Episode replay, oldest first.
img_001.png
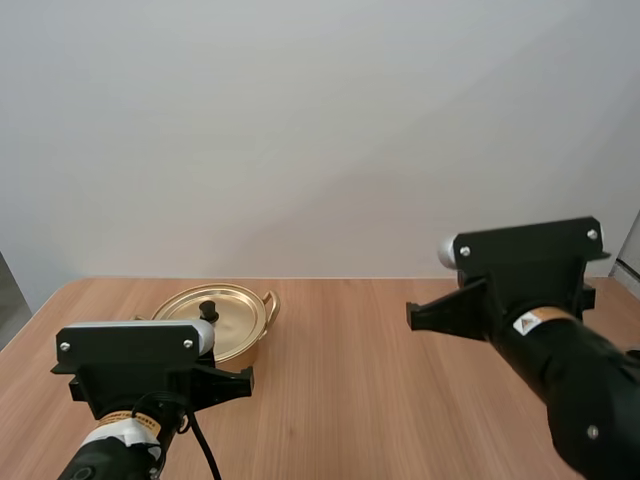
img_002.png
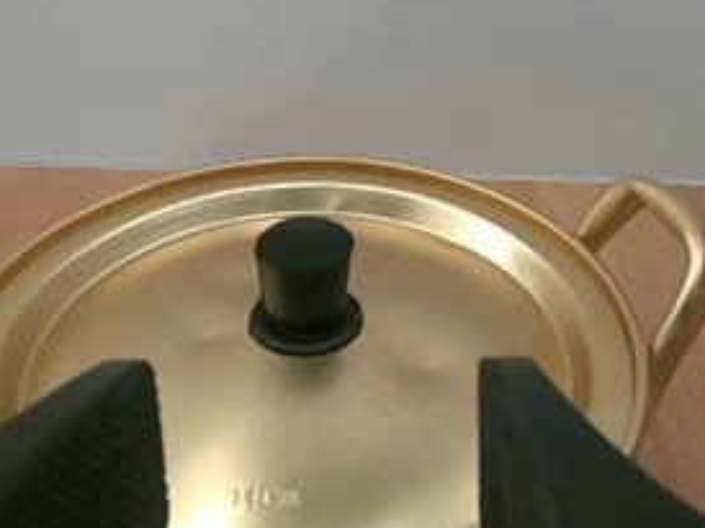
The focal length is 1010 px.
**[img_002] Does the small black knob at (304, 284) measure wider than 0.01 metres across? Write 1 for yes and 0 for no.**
1

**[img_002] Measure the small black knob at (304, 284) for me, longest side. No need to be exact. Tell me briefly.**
I'd say 0.03 metres.

